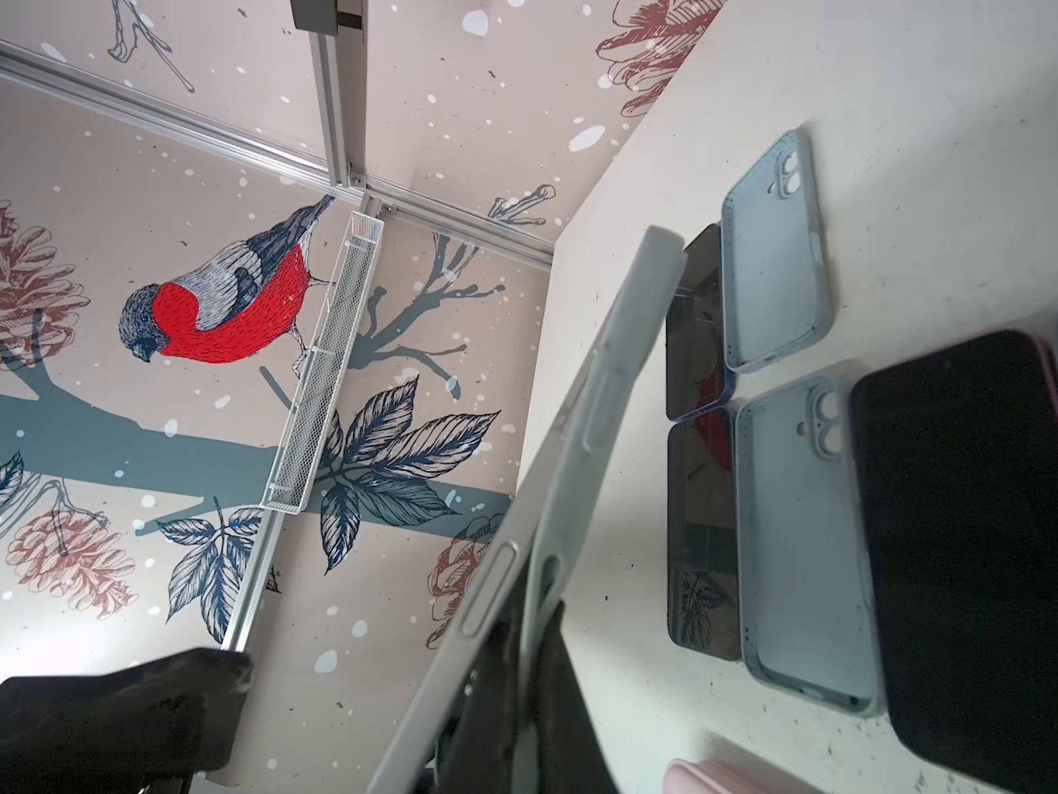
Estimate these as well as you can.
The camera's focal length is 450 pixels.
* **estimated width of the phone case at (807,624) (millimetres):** 70
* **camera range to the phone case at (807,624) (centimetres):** 22
